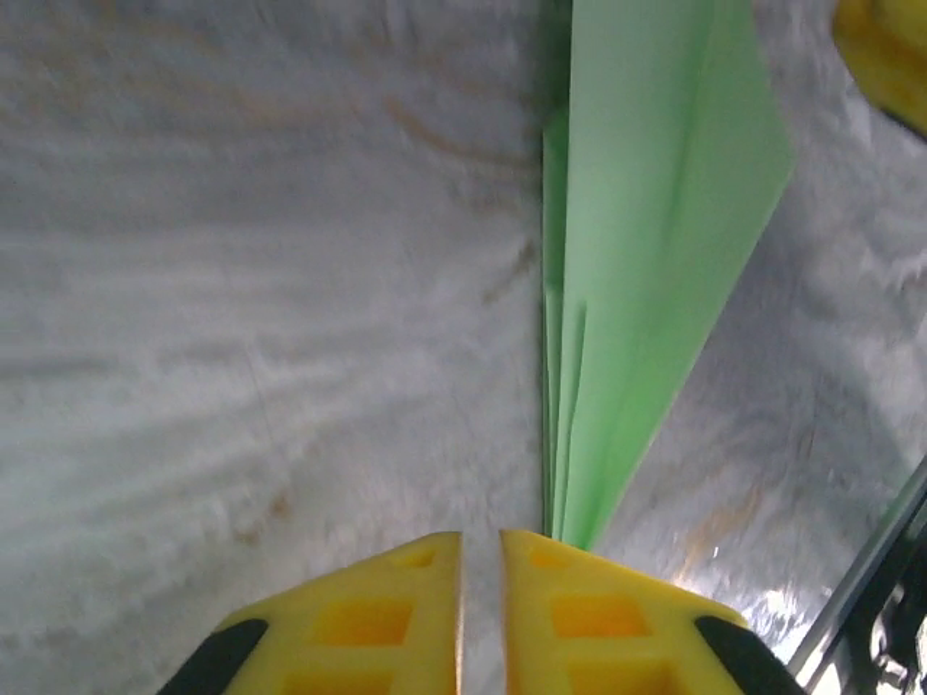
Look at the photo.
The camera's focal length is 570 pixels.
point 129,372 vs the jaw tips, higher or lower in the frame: higher
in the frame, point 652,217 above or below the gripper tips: above
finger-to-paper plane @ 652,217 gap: 12.1 cm
